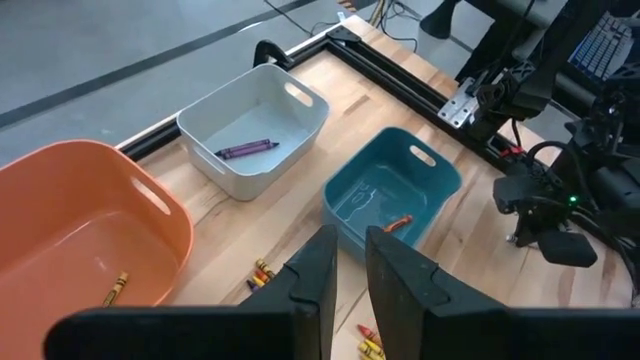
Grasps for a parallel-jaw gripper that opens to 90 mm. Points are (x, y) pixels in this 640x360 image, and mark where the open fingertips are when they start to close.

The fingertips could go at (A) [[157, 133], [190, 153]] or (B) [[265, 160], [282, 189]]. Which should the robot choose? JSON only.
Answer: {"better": "B", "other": "finger_hits_object"}

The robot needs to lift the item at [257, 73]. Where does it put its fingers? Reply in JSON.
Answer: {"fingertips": [[282, 154], [299, 168]]}

